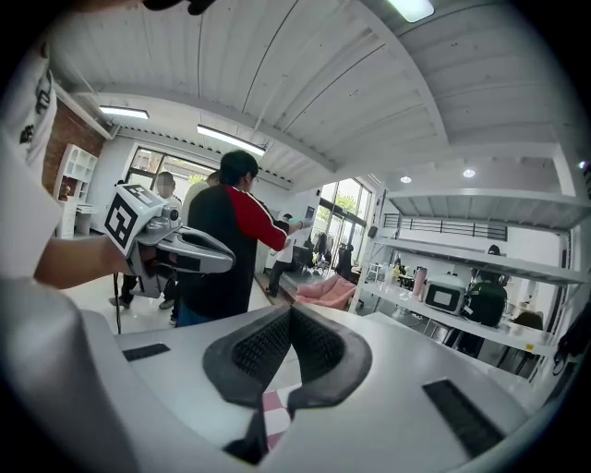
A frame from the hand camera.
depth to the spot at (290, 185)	14.0 ft
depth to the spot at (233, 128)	6.9 ft
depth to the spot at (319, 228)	16.9 ft
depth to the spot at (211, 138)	8.1 ft
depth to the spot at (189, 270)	0.5 ft
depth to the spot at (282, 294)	9.1 ft
